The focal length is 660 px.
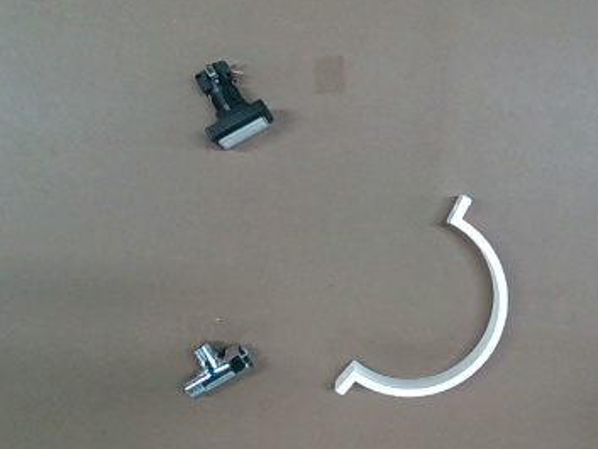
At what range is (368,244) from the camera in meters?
0.548

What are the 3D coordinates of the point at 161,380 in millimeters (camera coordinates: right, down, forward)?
(-116, 133, 567)

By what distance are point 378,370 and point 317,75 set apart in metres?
0.251

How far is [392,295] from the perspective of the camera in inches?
21.62

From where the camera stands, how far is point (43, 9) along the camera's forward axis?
0.558 meters

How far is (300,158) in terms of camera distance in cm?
54.9

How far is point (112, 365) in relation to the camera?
57.0 centimetres

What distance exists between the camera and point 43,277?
1.871ft

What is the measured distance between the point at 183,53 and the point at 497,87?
0.257 m

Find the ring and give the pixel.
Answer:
(500, 304)

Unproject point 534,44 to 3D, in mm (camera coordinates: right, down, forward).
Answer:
(194, -148, 531)

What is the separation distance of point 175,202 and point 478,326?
0.275 metres

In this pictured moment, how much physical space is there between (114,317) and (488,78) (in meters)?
0.370

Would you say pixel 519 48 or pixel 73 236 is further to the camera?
pixel 73 236

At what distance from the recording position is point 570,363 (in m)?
0.541

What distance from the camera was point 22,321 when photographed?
1.882 feet
